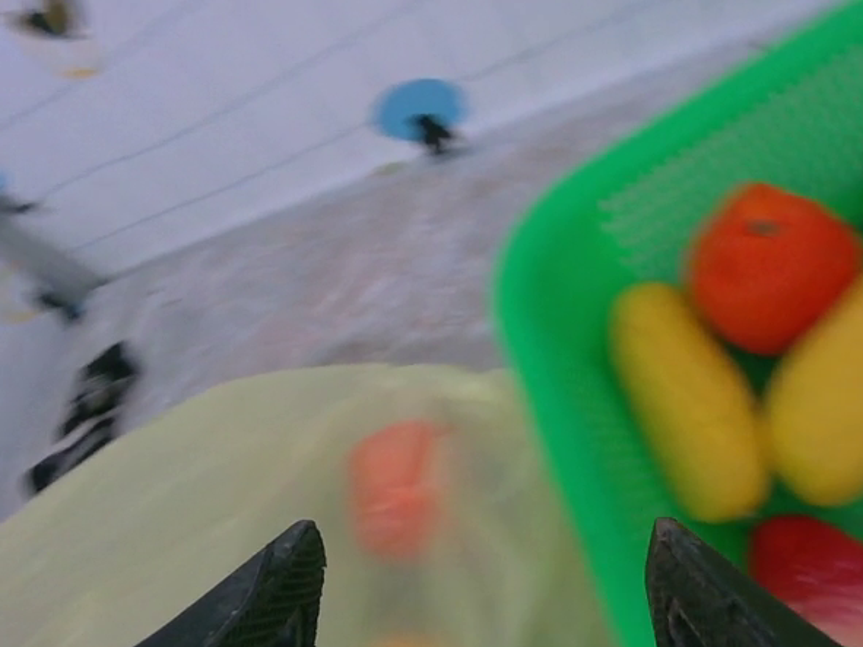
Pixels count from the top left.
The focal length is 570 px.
Which way must the basket at pixel x=562, y=326 move to reach the orange fruit at pixel x=771, y=260, left or right?

right

Would the fingertips end up short of the orange fruit at pixel x=771, y=260 if the gripper moved forward exactly 30 cm?

No

